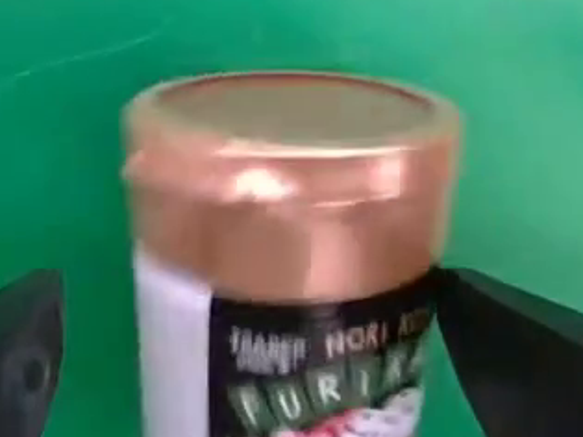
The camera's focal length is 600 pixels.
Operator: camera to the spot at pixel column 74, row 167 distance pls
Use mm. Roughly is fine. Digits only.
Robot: 145
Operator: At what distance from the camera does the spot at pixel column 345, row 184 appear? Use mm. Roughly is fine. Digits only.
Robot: 88
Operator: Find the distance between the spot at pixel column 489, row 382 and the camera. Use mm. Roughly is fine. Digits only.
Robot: 98
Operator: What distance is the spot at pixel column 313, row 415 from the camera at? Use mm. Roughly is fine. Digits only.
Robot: 96
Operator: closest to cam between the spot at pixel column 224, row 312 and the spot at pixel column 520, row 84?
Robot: spot at pixel column 224, row 312
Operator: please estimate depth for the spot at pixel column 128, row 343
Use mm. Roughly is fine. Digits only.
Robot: 171
